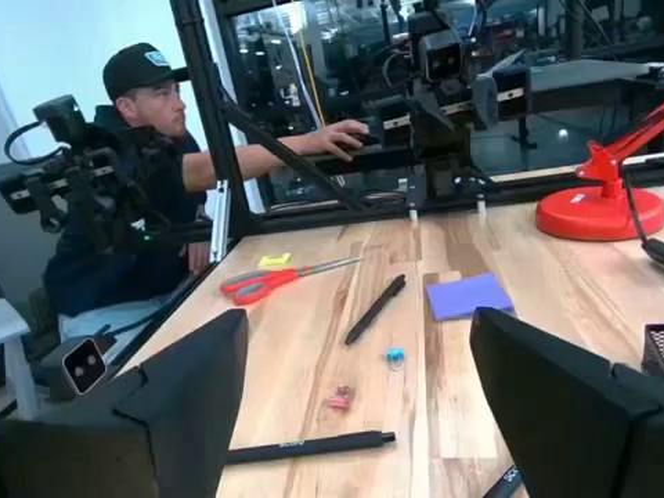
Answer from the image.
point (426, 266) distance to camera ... 571 millimeters
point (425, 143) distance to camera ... 695 millimeters
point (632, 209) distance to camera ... 540 millimeters
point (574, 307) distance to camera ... 431 millimeters
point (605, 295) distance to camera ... 439 millimeters
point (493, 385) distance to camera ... 95 millimeters
